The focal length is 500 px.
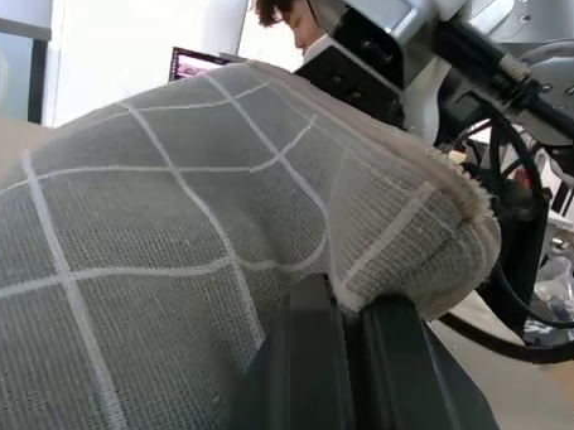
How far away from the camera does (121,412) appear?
7.6 cm

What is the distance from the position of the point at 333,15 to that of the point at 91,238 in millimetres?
90

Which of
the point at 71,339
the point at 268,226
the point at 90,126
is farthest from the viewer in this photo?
the point at 90,126

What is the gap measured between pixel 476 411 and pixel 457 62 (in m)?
0.10

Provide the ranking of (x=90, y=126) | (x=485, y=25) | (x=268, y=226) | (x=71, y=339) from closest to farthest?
(x=71, y=339), (x=268, y=226), (x=90, y=126), (x=485, y=25)

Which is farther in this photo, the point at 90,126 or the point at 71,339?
the point at 90,126

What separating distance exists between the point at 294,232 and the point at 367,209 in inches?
1.22

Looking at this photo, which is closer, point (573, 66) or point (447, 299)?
point (447, 299)

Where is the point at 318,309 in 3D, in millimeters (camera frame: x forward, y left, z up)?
(73, -5, -14)

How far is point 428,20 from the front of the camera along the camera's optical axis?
12.4 cm

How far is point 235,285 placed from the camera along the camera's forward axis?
10.3 centimetres

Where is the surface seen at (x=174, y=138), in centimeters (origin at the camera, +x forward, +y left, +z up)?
(14.2, 3.2, 2.1)

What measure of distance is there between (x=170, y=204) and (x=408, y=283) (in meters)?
0.06

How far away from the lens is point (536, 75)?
224 mm

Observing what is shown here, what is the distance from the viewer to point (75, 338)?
0.274 ft

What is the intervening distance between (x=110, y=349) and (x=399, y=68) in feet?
0.35

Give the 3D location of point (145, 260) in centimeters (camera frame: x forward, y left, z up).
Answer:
(10.2, 2.9, -0.9)

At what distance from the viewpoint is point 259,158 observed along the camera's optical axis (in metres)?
0.13

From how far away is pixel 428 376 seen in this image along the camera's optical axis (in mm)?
64

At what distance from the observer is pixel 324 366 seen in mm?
64

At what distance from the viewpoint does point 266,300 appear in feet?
0.32

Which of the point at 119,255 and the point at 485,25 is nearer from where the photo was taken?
the point at 119,255
